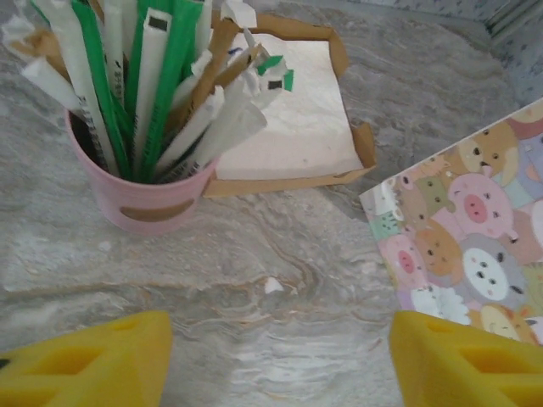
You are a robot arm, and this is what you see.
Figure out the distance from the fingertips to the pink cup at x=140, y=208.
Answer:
~7.6in
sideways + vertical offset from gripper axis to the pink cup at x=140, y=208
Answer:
4.2in to the left, then 1.6in down
